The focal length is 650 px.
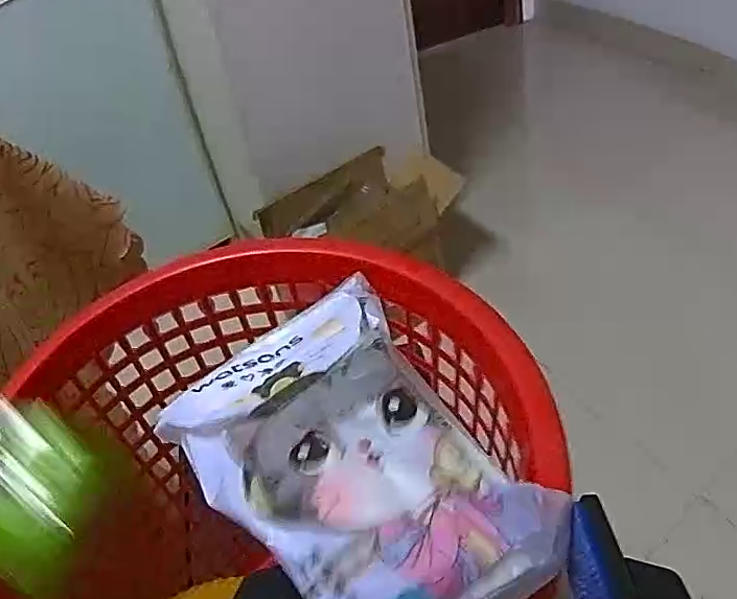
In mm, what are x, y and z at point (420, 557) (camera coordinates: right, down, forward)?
(7, 35, 84)

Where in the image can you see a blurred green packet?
(29,501)

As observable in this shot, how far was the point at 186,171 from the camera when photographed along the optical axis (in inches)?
47.68

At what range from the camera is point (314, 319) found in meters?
0.116

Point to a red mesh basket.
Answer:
(531, 386)

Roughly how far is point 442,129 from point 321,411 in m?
1.608

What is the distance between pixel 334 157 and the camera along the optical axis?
3.476 feet

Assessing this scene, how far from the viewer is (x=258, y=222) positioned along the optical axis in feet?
3.396

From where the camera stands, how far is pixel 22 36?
34.93 inches

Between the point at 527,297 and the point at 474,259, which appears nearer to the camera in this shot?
the point at 527,297

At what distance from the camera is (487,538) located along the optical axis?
0.088 metres

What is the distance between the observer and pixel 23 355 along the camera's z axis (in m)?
0.343

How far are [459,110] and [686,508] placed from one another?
1224 millimetres

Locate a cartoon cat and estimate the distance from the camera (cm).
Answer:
[364, 480], 9.1 cm

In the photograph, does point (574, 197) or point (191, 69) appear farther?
point (574, 197)

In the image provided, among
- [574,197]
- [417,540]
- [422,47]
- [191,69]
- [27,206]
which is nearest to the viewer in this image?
[417,540]

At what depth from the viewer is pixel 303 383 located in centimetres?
10.4

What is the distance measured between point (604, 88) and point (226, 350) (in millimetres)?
1701

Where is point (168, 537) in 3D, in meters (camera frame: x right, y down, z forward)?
(-0.099, 0.111, 0.286)

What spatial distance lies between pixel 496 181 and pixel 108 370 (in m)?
1.260
